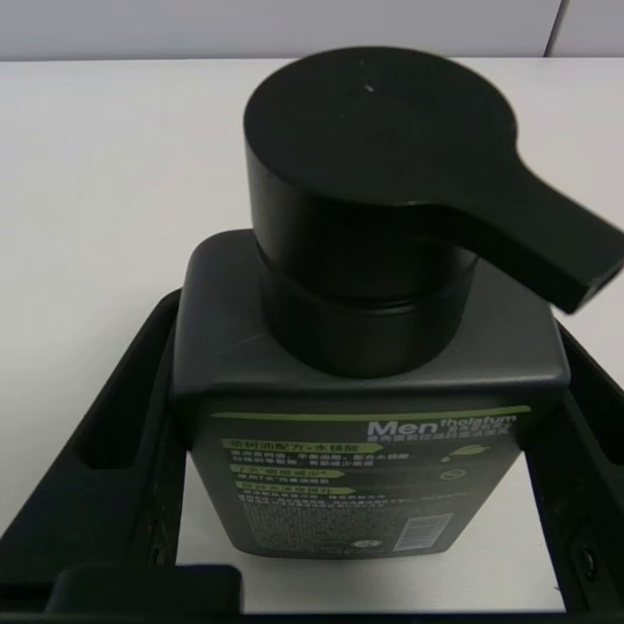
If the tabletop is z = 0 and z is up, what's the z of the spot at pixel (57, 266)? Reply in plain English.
The spot at pixel (57, 266) is 0.0 centimetres above the tabletop.
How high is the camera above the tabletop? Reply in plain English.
The lens's height over the tabletop is 17.7 centimetres.
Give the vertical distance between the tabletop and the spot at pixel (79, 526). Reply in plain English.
Relative to the tabletop, the height of the spot at pixel (79, 526) is 10.4 centimetres.
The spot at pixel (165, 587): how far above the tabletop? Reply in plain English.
The spot at pixel (165, 587) is 11.3 centimetres above the tabletop.
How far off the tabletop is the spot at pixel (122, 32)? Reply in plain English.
Measured up from the tabletop, the spot at pixel (122, 32) is at 1.6 centimetres.
